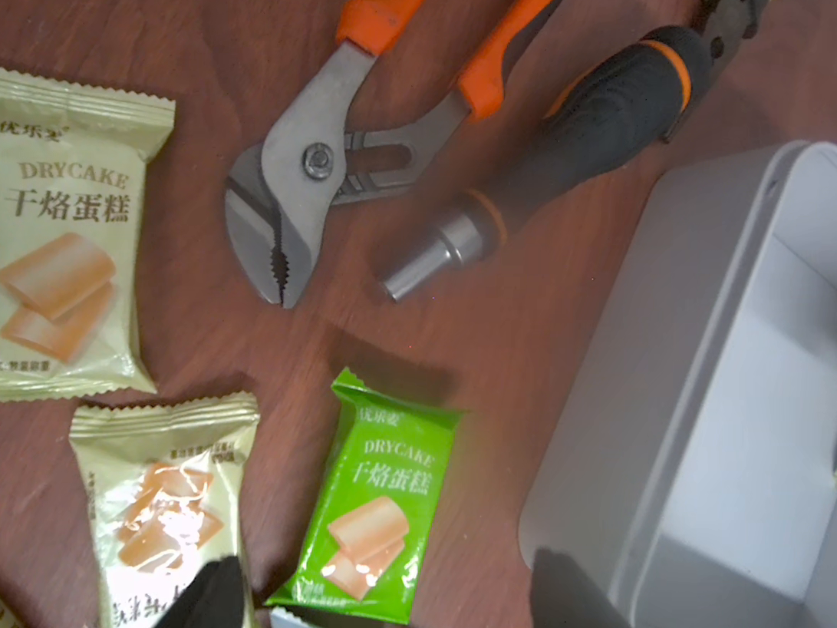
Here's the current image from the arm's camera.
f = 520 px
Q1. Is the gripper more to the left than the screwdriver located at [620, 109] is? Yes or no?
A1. yes

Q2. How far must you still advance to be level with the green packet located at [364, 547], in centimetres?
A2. 5.4 centimetres

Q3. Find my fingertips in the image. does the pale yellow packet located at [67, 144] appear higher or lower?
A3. higher

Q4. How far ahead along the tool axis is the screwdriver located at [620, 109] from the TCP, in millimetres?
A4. 129 millimetres

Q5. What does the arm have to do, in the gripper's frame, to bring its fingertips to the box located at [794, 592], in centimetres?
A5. 20.6 centimetres right / 16.5 centimetres down / 10.4 centimetres forward

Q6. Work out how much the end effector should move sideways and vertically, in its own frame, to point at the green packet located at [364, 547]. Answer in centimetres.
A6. 1.0 centimetres left / 6.6 centimetres down

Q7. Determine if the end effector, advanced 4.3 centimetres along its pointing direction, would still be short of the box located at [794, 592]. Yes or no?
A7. yes

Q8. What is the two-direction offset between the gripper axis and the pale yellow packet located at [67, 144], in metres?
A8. 0.090 metres left / 0.054 metres up

